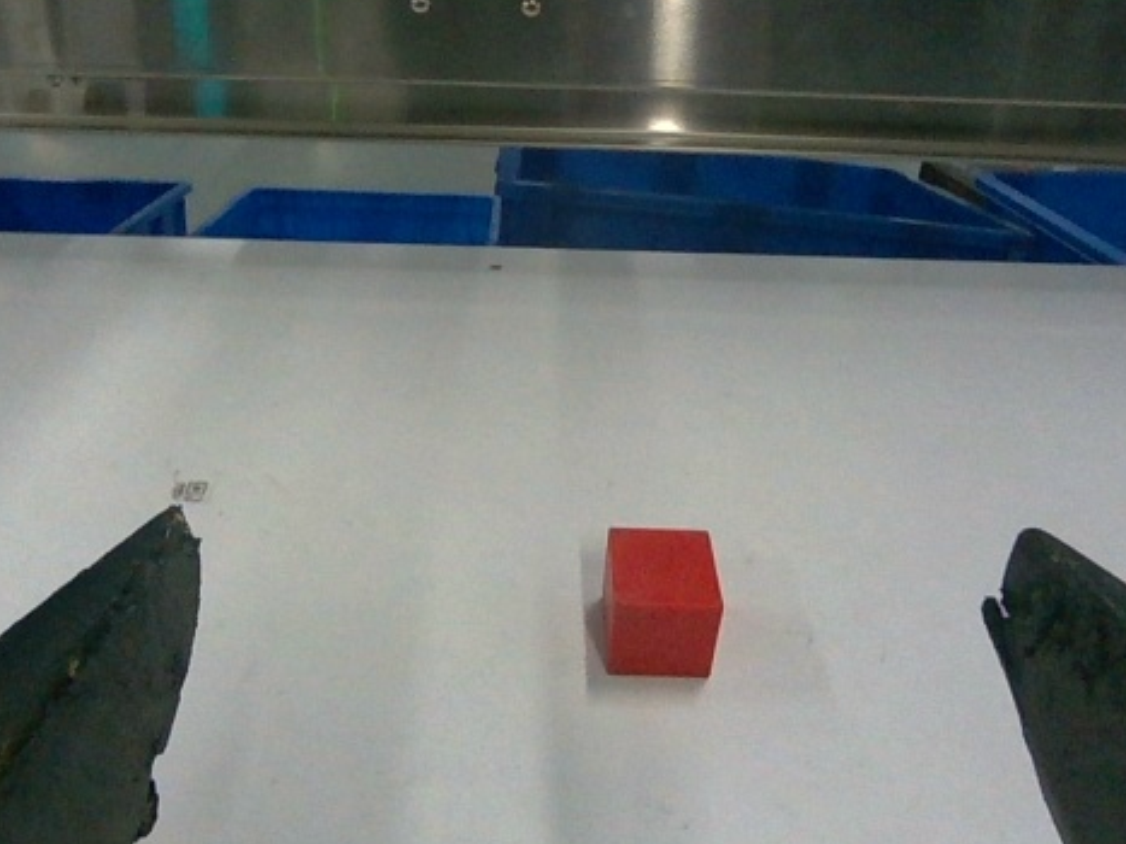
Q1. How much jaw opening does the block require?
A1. 0.038 m.

